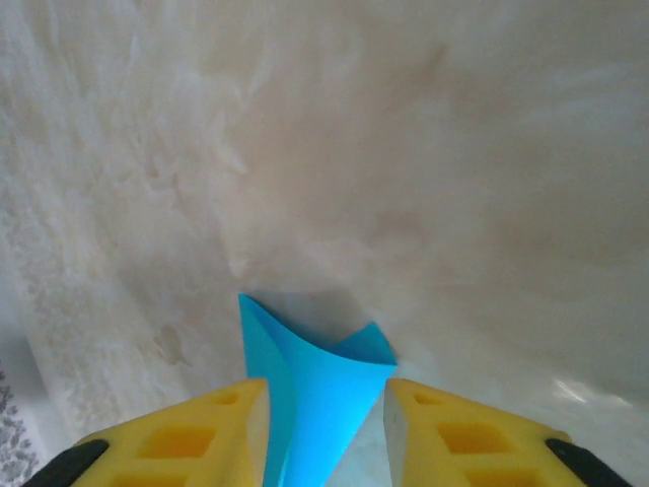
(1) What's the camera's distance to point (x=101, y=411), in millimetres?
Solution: Point (x=101, y=411) is at a depth of 415 millimetres.
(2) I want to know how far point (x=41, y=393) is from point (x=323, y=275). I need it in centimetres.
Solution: Measured in 3D, the distance from point (x=41, y=393) to point (x=323, y=275) is 74.5 centimetres.
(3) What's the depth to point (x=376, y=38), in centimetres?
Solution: In this image, the depth of point (x=376, y=38) is roughly 10.4 centimetres.
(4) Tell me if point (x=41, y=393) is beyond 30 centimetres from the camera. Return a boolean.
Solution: True
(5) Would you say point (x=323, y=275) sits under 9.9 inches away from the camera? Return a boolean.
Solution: True
